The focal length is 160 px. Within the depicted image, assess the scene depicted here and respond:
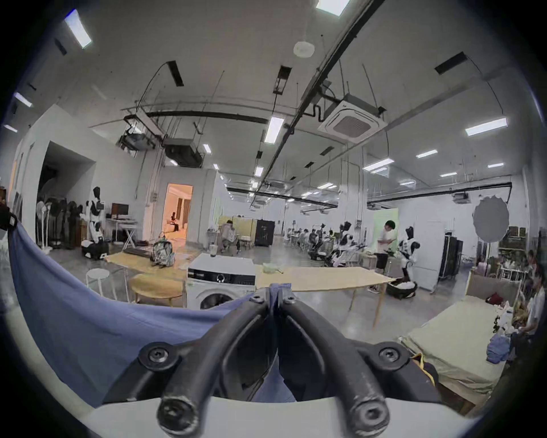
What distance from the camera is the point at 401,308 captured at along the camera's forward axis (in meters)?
2.086

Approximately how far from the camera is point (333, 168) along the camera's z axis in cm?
727.0

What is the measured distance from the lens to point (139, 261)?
4.068 ft

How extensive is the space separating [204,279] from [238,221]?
641.8 cm

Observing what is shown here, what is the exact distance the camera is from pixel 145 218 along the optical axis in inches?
185.21

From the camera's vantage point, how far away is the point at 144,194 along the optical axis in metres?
4.632

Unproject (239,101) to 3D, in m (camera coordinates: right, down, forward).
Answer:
(-0.911, -3.149, 3.552)

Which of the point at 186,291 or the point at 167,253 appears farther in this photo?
the point at 167,253

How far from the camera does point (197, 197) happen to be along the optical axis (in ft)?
19.142

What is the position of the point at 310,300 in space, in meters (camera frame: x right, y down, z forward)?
(0.689, 1.535, 2.747)

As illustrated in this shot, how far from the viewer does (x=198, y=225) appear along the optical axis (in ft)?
19.047

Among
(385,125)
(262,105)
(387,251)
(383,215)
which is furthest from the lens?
(383,215)

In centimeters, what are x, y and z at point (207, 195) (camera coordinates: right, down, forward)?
(-255.7, -91.0, 594.9)

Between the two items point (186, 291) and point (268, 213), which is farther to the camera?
point (268, 213)

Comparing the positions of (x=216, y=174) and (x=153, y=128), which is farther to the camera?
(x=216, y=174)

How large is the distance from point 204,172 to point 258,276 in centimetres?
560.5

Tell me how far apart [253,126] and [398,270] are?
22.614 ft

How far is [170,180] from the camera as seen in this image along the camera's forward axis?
556.0 centimetres

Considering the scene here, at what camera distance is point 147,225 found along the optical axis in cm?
486.5

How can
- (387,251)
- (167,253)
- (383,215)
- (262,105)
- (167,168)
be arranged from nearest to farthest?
(167,253), (387,251), (262,105), (383,215), (167,168)

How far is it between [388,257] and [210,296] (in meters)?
3.603

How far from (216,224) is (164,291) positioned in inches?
232.10

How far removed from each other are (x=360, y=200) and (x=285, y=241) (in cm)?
419.5
